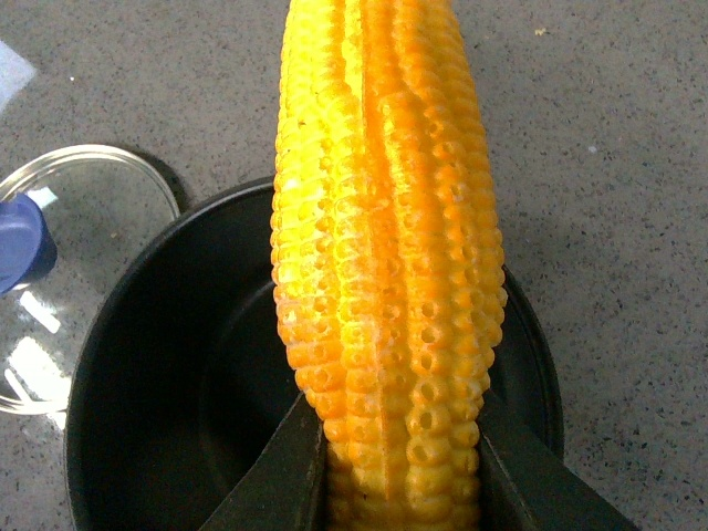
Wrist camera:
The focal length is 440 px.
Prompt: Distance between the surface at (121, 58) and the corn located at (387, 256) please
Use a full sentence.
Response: The actual distance between the surface at (121, 58) and the corn located at (387, 256) is close to 323 millimetres.

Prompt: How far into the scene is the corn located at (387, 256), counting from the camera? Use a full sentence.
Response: The distance between the camera and the corn located at (387, 256) comes out to 73 millimetres.

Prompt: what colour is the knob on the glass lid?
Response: the knob on the lid is blue.

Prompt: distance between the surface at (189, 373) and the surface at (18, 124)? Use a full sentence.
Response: Taking depth into account, the surface at (189, 373) and the surface at (18, 124) are 237 millimetres apart.

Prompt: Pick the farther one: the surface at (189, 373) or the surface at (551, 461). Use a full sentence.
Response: Between the surface at (189, 373) and the surface at (551, 461), the greater distance from the camera belongs to the surface at (189, 373).

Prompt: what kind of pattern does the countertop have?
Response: fine dark and light speckles

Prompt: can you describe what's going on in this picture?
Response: a yellow ear of corn, which looks like a toy or fake one, is held up close to the camera by dark gripper fingers. below it is a round black pot or bowl on a grey speckled surface. a clear glass lid with a metal rim and a blue knob lies to the left, partly out of frame.

